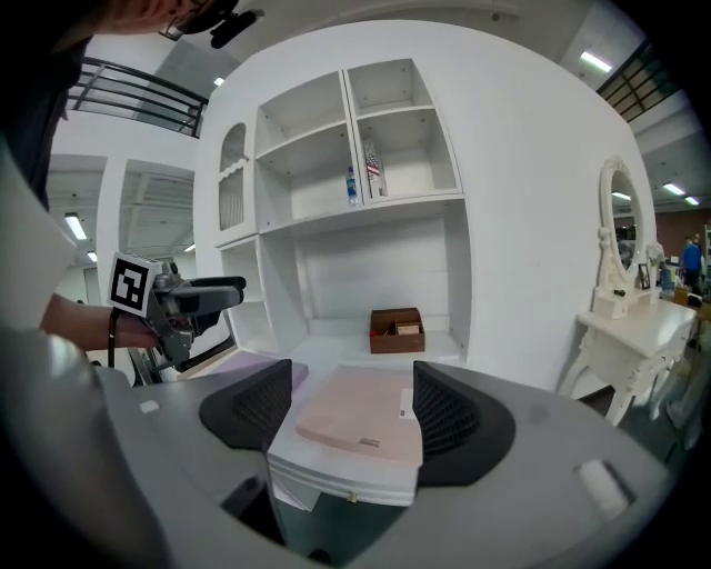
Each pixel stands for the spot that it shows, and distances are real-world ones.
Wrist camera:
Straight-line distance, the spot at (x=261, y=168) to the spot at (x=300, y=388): 83 centimeters.
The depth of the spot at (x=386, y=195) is 56 centimeters.
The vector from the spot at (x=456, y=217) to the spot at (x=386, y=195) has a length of 25 centimeters.
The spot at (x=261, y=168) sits 56 centimeters from the camera.
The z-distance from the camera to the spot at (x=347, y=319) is 80 centimeters.
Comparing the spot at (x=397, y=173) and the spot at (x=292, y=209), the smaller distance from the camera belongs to the spot at (x=397, y=173).
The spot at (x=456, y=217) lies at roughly 47 centimeters from the camera.
